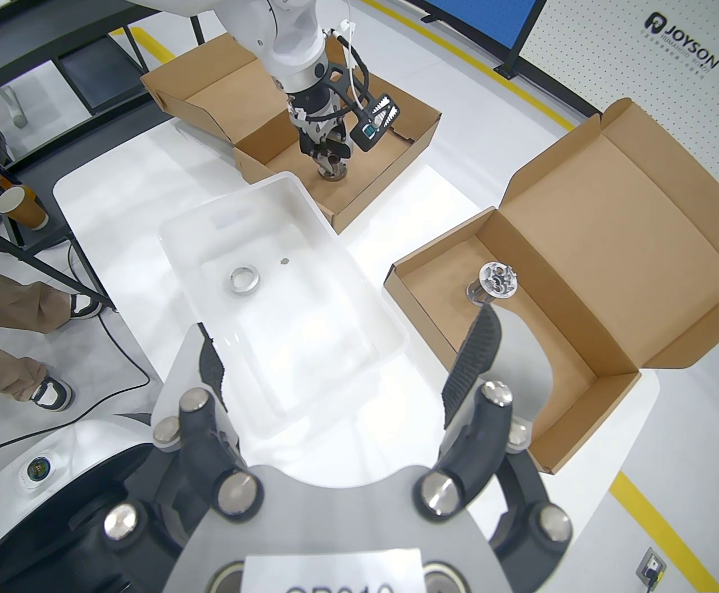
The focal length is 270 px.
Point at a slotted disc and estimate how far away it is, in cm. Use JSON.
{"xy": [497, 278], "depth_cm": 39.2}
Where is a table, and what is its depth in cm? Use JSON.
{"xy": [130, 191], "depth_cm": 46.0}
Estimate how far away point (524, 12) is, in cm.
117.9
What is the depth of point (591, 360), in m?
0.40
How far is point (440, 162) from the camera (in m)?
1.26
